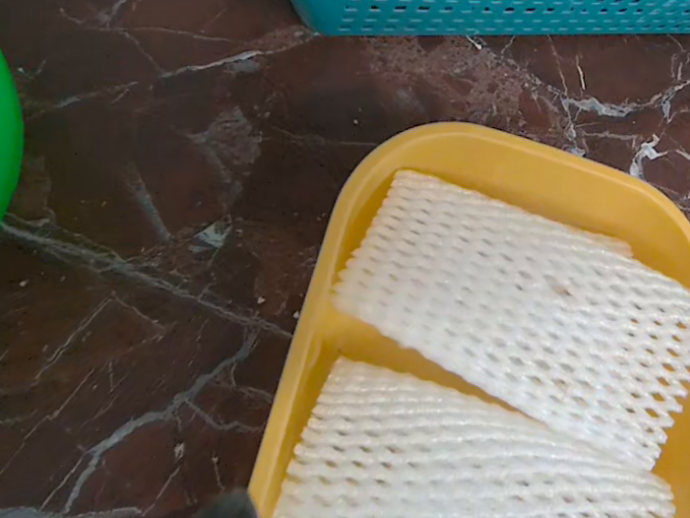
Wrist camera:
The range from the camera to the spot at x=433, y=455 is 245 millimetres.
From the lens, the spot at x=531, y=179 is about 278 millimetres away.
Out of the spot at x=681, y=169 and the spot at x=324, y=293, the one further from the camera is the spot at x=681, y=169.
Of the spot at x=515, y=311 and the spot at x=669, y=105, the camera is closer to the spot at x=515, y=311.
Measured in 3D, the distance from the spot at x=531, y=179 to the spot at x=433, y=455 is 110 millimetres.
